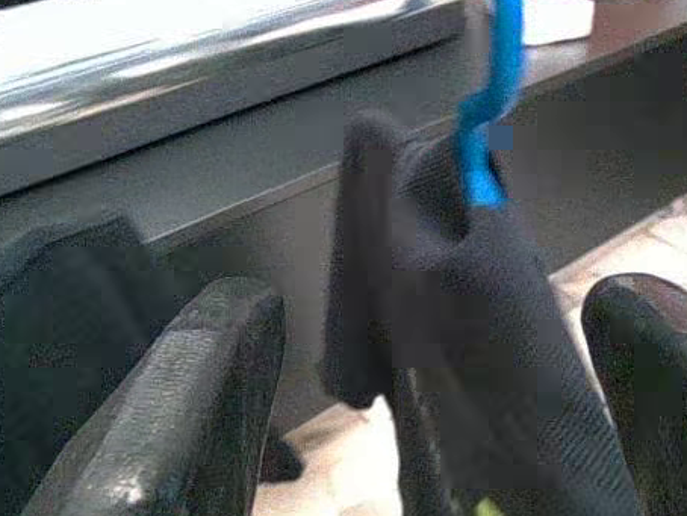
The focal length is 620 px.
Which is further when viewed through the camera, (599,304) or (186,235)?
(186,235)

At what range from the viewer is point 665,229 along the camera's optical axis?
46.62 inches

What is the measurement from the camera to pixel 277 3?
124mm

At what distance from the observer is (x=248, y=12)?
4.81 inches

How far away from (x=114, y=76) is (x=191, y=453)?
81 millimetres

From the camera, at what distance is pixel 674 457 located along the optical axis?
0.070 metres

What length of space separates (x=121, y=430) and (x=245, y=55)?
0.085 m

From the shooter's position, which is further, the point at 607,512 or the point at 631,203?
the point at 631,203

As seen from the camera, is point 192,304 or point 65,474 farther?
point 192,304

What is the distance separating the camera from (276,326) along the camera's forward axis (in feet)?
0.317

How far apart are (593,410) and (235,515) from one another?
0.061 metres

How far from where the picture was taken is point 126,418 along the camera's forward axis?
6.5 centimetres

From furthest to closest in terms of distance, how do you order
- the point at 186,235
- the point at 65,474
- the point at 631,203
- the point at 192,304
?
1. the point at 631,203
2. the point at 186,235
3. the point at 192,304
4. the point at 65,474

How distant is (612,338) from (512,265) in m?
0.028

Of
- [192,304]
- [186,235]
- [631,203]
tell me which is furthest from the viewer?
[631,203]

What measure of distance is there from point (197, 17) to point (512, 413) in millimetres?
95

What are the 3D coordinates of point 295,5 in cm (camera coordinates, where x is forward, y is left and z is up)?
(12.5, 0.9, 5.0)

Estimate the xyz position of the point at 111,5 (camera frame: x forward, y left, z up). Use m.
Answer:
(0.116, 0.042, 0.046)

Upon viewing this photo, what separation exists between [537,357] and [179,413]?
67mm

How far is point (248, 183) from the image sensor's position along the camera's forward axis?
569mm

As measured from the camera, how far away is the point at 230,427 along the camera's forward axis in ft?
0.230

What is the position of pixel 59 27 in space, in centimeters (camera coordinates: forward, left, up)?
(11.4, 5.0, 4.1)

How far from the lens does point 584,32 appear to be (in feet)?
2.557
